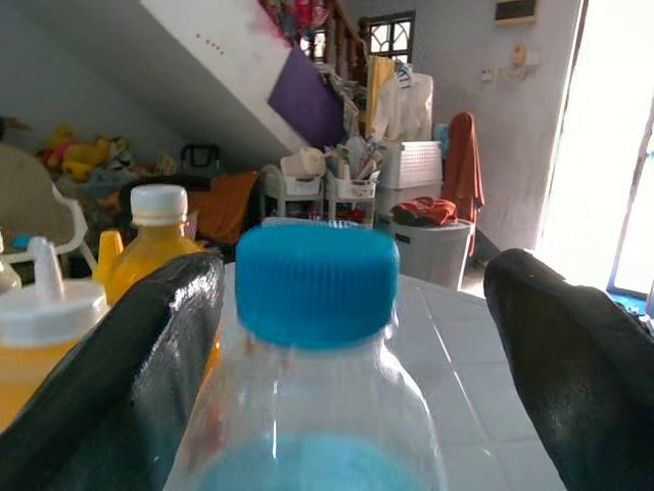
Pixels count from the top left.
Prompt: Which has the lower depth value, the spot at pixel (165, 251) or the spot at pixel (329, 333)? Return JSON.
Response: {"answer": "spot at pixel (329, 333)"}

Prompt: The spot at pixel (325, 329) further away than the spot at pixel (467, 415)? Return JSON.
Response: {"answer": false}

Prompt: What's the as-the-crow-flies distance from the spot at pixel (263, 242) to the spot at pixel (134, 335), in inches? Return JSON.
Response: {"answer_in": 1.1}

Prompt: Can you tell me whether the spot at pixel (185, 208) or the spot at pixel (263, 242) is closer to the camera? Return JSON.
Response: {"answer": "spot at pixel (263, 242)"}

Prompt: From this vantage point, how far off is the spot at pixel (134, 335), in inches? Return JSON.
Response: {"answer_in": 2.4}

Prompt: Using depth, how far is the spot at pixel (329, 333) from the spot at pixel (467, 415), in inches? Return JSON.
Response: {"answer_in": 13.7}

